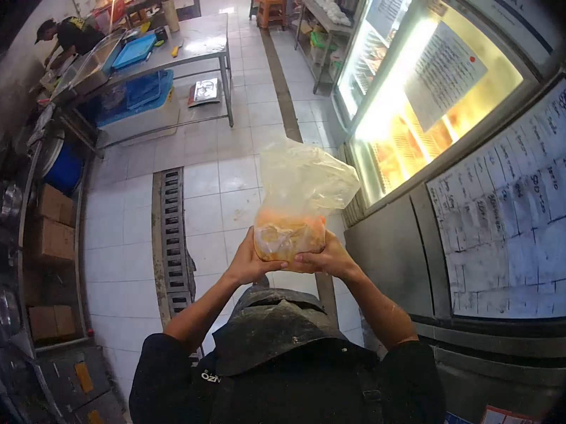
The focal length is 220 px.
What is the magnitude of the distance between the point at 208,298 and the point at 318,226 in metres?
0.26

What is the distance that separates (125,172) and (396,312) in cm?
198.7

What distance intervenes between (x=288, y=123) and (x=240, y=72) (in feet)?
2.90

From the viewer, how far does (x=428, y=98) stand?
0.62 meters

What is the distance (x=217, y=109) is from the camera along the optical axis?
5.833ft

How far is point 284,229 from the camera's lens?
0.39 m

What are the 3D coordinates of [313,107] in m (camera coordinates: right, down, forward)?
(0.286, -0.980, 1.845)

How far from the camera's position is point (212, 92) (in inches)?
66.89

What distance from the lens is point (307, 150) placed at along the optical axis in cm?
36.0

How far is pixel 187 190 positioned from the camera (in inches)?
59.87

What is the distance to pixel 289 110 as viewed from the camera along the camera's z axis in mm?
1848

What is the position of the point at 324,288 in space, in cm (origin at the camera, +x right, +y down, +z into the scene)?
(27.5, 50.2, 134.7)

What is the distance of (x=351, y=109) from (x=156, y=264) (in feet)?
6.09

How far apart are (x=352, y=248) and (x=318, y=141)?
36.74 inches

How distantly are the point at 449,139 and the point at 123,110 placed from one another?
2.08 metres

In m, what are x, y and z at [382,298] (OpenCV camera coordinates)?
(0.198, 0.170, 0.373)

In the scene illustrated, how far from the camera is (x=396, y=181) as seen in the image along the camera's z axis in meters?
1.01

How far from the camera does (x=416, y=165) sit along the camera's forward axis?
94.2 cm
